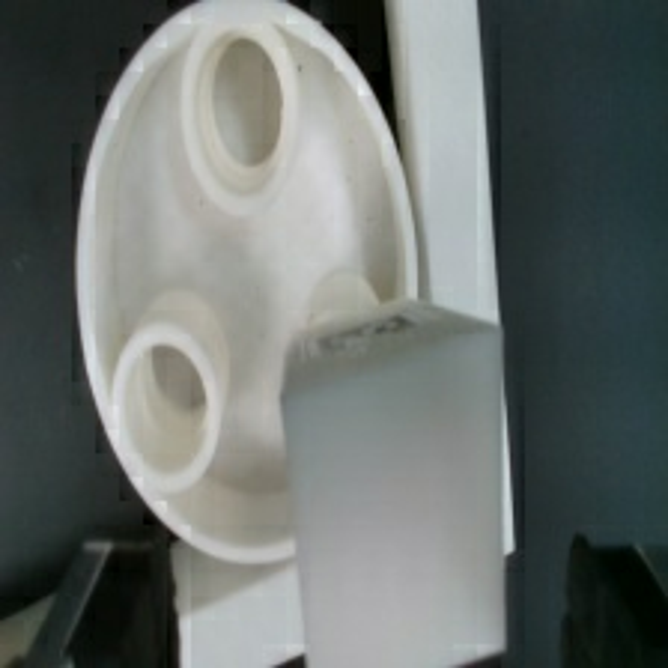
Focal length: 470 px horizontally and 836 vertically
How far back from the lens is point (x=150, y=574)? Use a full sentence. Along the camera's viewing axis, point (x=150, y=574) is 3.0 inches out.
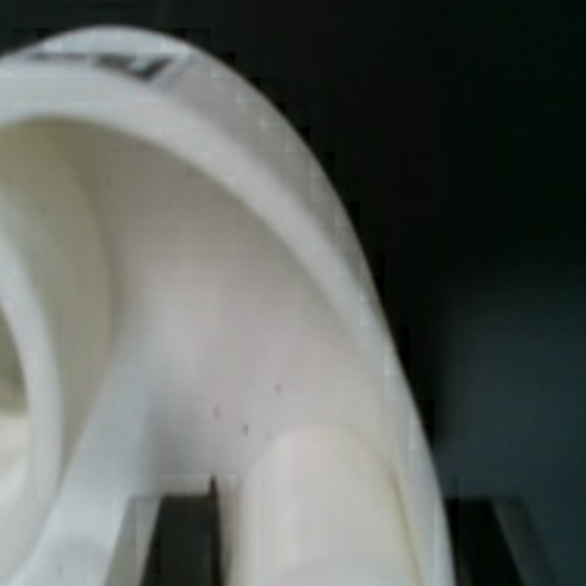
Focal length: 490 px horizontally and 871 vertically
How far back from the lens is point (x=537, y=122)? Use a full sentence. Along the camera's viewing axis, point (x=537, y=122) is 3.4 inches out.
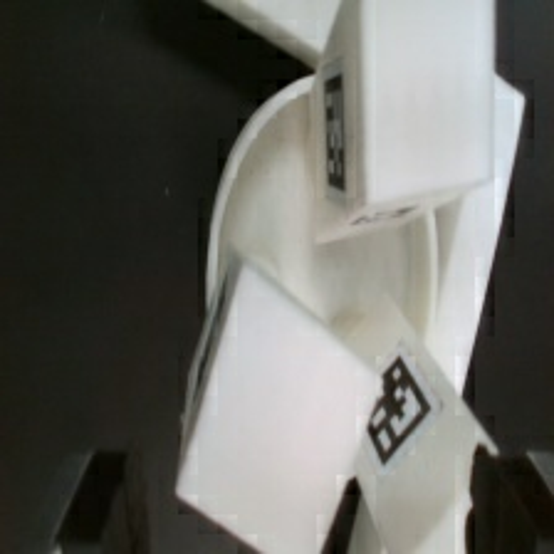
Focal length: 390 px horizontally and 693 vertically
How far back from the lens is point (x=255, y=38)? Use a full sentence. Along the camera's viewing axis, point (x=255, y=38) is 7.1 inches out.
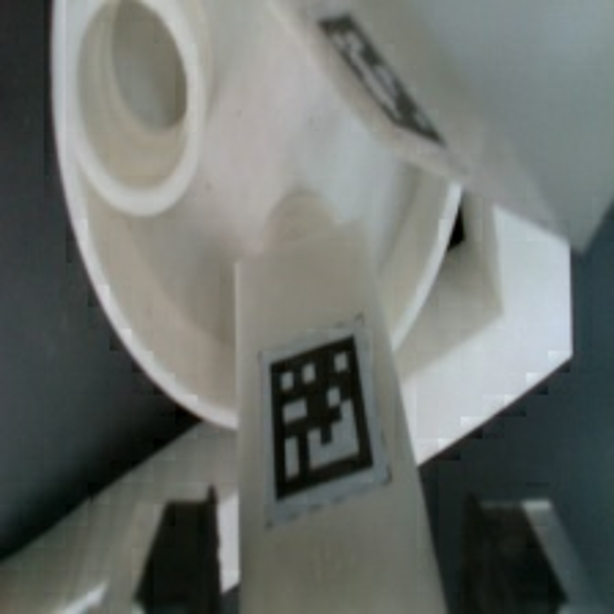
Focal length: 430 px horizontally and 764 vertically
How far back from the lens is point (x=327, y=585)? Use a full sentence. Along the camera's viewing axis, point (x=327, y=585) is 3.1 inches out.
